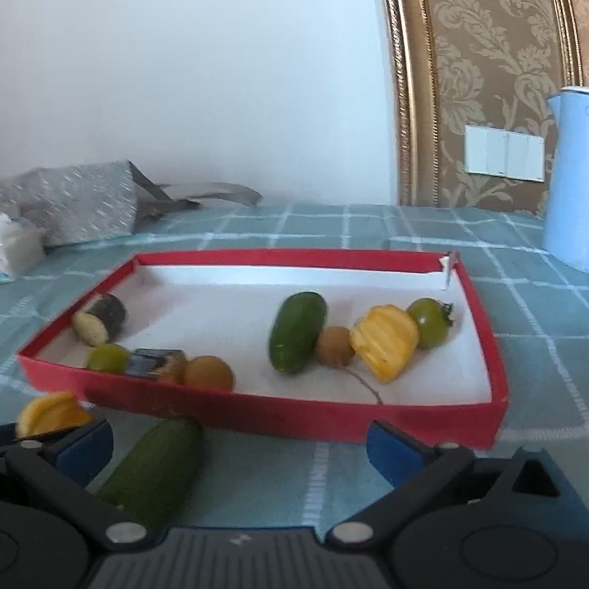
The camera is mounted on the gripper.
Does moving the green fruit at 433,321 to where the red tray at 209,302 is mean moving it farther from the camera or closer to the camera?
A: closer
B: farther
=> B
In the photo, does the cucumber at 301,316 lie right or left of the red tray at 209,302?
A: right
B: left
=> A
Along the horizontal axis of the image, is the green fruit at 433,321 left or right of the red tray at 209,302?
A: right
B: left
=> A
